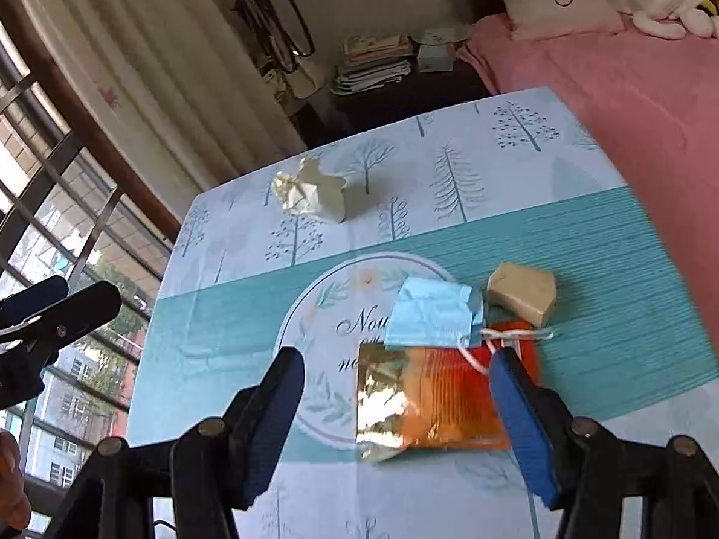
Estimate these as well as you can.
Q1. Picture-wise, does getting the blue face mask @ column 433, row 314 to the dark nightstand @ column 420, row 93 require moving it down or up?
A1. up

Q2. Is the blue face mask @ column 433, row 314 less than 0.04 metres in width? Write 1 for yes and 0 for no.
A2. 0

Q3. Hey, can you tell me whether the blue face mask @ column 433, row 314 is closer to the camera or farther from it than the dark nightstand @ column 420, row 93?
A3. closer

